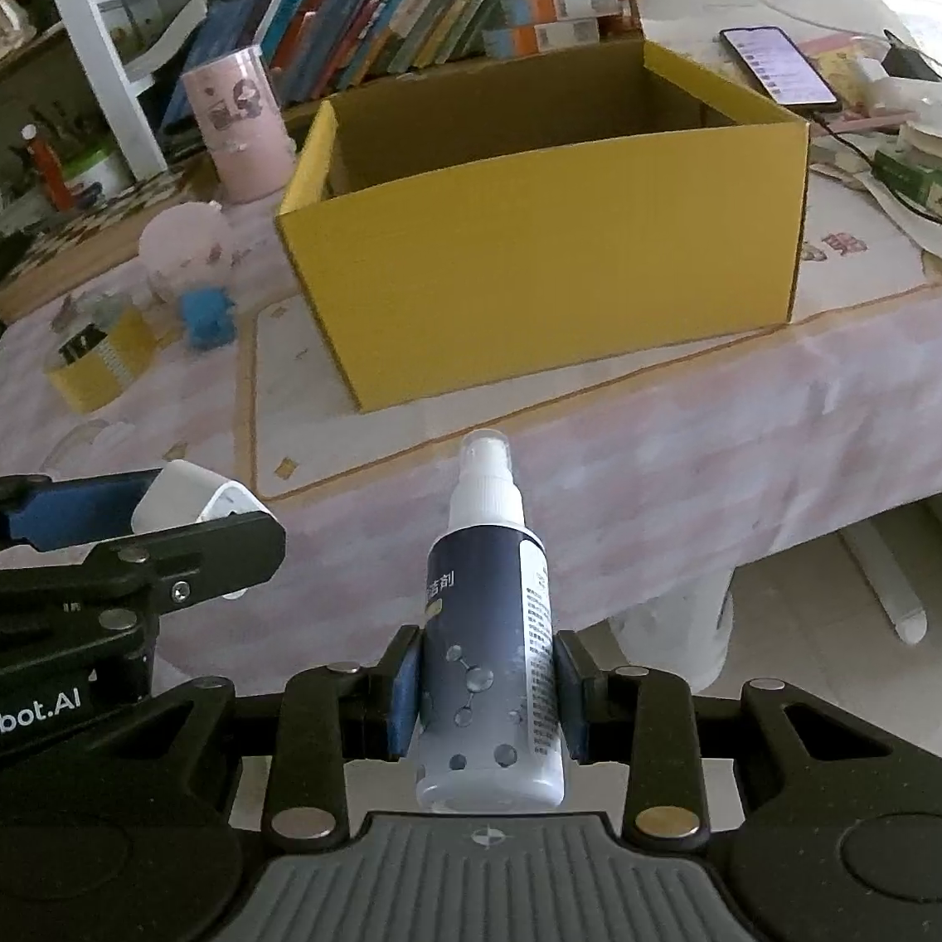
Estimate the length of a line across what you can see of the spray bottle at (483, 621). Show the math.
Physical size: about 2.7 cm
Edge pixels: (425, 621), (551, 621)
Apparent size = 551 - 425 = 126 px
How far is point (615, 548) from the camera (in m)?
0.336
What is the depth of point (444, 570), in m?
0.143
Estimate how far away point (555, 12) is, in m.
0.599
